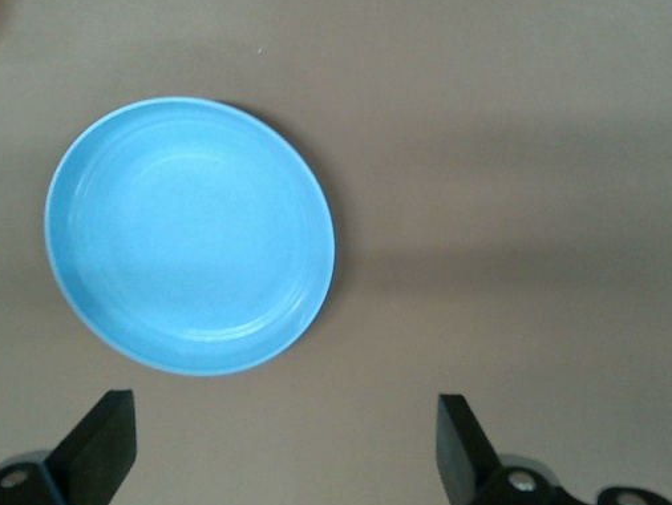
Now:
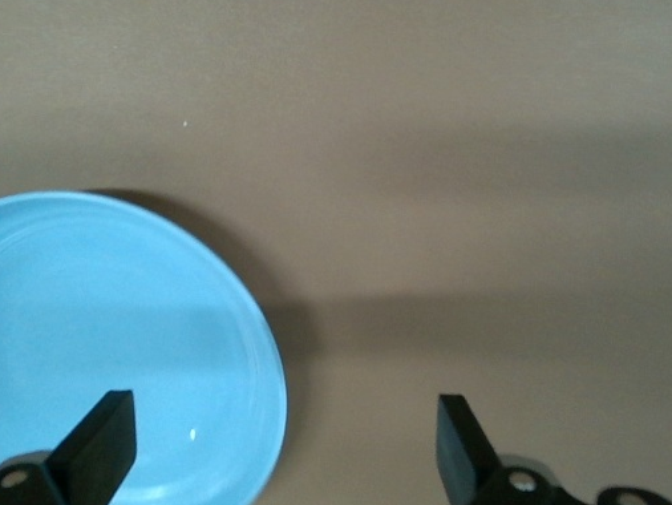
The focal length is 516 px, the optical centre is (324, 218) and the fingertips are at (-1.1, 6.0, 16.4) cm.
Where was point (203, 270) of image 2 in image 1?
[279, 162]
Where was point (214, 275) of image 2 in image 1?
[286, 166]
